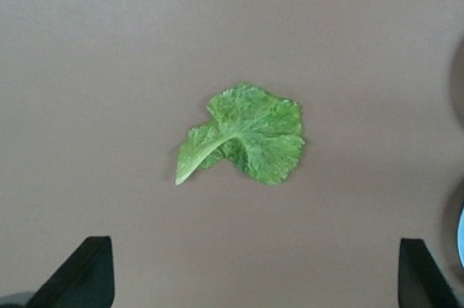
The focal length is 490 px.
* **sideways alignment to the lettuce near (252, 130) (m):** left by 0.032
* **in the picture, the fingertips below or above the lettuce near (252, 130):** below
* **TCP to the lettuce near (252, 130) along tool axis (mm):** 440
